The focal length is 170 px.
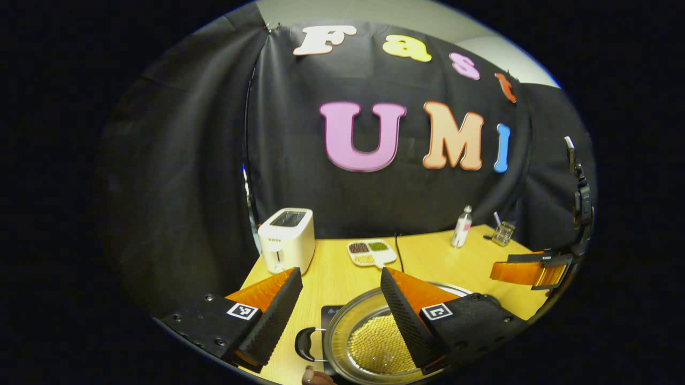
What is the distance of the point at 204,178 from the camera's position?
425 mm

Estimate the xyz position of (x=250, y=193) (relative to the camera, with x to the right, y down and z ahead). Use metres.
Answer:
(-0.399, -0.014, 0.664)

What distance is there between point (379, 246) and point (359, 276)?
169 millimetres

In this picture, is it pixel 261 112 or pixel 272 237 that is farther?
pixel 261 112

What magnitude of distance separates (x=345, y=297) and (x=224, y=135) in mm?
712

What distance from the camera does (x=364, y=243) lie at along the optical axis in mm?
593

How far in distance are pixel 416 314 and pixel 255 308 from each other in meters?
0.086

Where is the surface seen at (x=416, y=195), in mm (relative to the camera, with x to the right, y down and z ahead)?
(299, -4, 651)

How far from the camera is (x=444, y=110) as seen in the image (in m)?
0.523

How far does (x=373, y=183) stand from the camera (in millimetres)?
645

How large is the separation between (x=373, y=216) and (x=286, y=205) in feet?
1.178

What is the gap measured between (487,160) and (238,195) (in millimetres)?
1125

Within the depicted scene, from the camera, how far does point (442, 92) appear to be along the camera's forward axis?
0.498 metres

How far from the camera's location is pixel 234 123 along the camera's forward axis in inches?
20.56

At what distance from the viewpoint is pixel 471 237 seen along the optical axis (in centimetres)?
58.5

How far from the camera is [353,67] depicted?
1.656ft

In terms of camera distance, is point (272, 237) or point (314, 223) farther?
point (314, 223)

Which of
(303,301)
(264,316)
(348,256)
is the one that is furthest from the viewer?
(348,256)

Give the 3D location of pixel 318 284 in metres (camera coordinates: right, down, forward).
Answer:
(-0.066, 0.261, 0.394)

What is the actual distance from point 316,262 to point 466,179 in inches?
28.63

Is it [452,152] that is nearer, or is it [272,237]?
[272,237]

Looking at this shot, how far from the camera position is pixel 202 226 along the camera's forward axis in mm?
410

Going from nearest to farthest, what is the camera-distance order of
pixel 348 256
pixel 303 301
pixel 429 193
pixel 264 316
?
pixel 264 316
pixel 303 301
pixel 348 256
pixel 429 193
